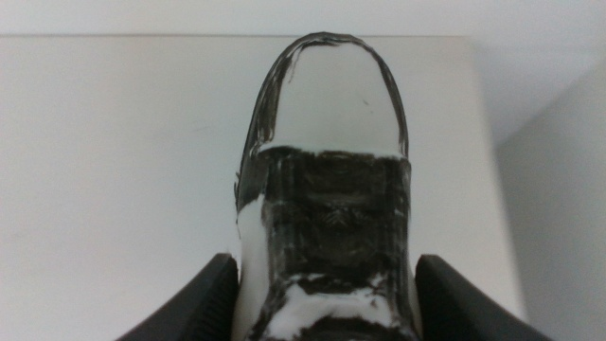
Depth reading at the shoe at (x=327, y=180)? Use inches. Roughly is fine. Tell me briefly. Approximately 4 inches.
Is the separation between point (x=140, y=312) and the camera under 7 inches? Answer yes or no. No.
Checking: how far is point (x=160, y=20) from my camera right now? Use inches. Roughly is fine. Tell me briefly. It's 14 inches away.
